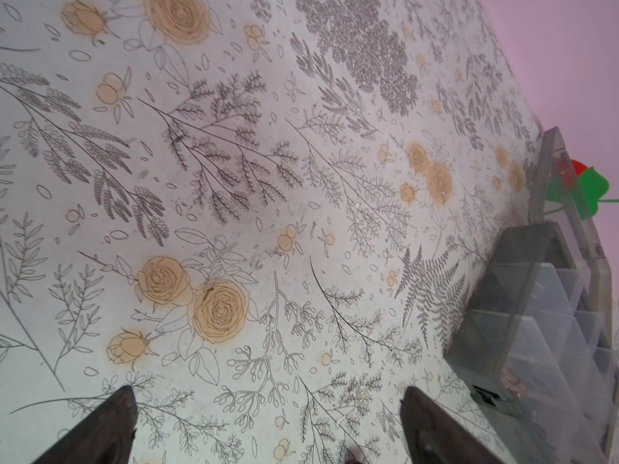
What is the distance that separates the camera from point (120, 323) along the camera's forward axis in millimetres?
138

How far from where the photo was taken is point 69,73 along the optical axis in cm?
13.4

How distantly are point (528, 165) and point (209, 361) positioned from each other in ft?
1.63

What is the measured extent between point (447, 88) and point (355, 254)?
8.85 inches

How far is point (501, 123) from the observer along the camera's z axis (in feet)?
1.34

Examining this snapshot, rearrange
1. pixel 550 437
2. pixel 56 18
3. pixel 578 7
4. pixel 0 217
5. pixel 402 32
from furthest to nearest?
1. pixel 578 7
2. pixel 550 437
3. pixel 402 32
4. pixel 56 18
5. pixel 0 217

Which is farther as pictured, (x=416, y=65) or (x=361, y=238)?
(x=416, y=65)

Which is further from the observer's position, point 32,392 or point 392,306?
point 392,306

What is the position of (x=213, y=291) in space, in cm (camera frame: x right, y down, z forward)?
(-6.4, 3.7, 17.0)

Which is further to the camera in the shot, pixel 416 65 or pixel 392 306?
pixel 416 65

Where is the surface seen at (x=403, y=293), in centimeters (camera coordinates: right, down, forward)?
(8.8, 5.7, 27.5)

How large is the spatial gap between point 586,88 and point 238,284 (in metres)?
0.55

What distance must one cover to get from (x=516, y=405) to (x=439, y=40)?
1.174ft

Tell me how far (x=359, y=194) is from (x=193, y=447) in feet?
0.71

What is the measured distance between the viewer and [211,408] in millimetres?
163

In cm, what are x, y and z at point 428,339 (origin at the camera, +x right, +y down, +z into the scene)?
(11.8, 10.4, 29.1)

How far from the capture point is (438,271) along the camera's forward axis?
1.013 ft

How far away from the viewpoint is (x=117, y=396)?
0.08 metres

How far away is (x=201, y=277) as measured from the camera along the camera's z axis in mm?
166

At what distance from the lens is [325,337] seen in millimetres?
219

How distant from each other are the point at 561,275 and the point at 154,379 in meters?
0.46

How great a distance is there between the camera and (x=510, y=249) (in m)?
0.35

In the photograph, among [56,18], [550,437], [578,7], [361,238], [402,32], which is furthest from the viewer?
[578,7]
